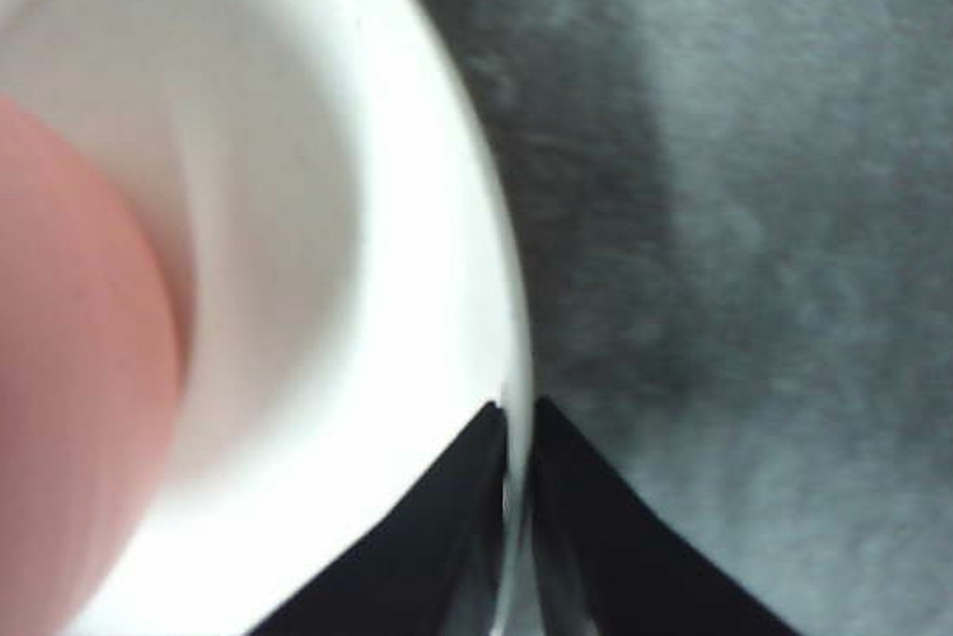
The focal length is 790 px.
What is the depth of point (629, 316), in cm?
13.2
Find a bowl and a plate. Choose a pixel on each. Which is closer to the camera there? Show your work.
Bowl: pixel (28, 347), depth ≈ 11.7 cm
Plate: pixel (293, 170), depth ≈ 14.5 cm
Compare the depths: 11.7 < 14.5
Closer: bowl
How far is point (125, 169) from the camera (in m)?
0.156
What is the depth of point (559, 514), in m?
0.090
